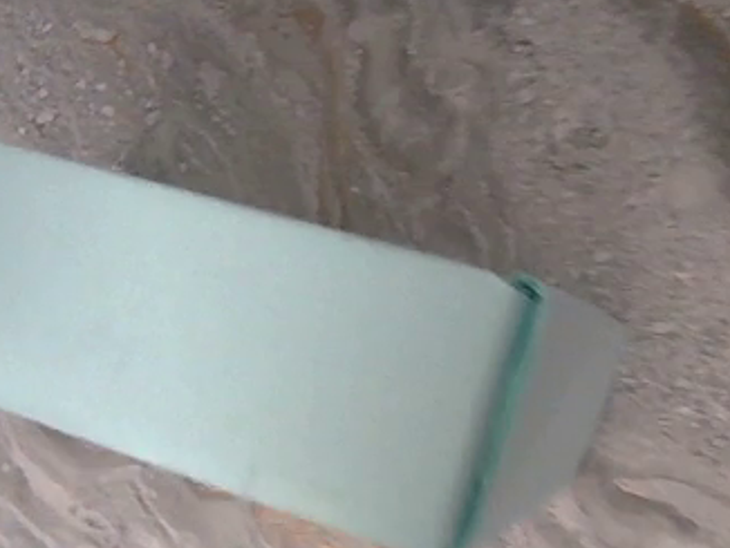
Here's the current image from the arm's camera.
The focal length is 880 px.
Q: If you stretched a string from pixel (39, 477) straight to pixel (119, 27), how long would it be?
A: about 13.7 centimetres
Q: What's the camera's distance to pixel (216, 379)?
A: about 13.0 centimetres
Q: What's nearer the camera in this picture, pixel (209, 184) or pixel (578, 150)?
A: pixel (578, 150)
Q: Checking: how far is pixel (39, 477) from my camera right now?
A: about 27.3 centimetres
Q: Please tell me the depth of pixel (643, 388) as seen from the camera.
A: about 20.5 centimetres
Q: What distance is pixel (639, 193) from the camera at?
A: about 21.0 centimetres
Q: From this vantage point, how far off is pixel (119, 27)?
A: about 27.4 centimetres
